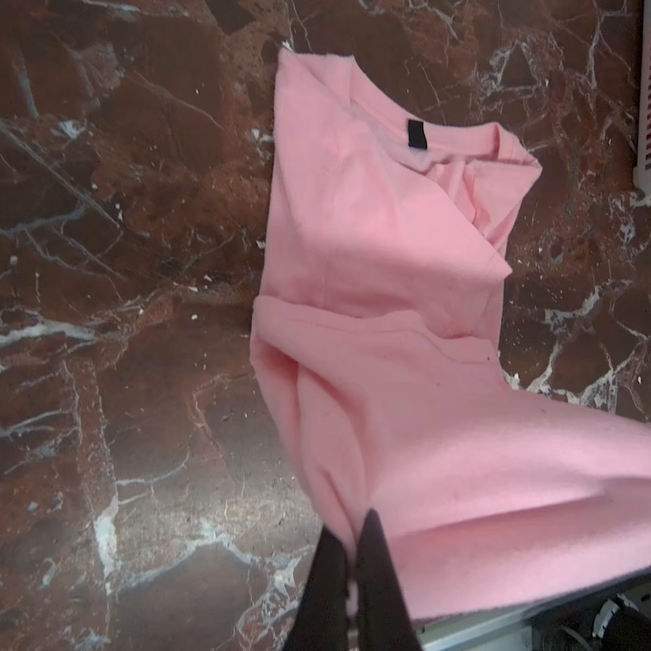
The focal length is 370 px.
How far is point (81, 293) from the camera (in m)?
0.218
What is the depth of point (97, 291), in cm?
22.0
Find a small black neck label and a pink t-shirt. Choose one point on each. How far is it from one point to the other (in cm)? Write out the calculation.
Small black neck label: pixel (416, 127), depth ≈ 30.1 cm
Pink t-shirt: pixel (412, 222), depth ≈ 28.6 cm
Difference across the image ≈ 7.7 cm
Depth difference = 30.1 - 28.6 = 1.5 cm
Straight-line distance = √(difference across the image² + depth difference²) = √(7.7² + 1.5²) = 7.8 cm
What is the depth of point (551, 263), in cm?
36.5
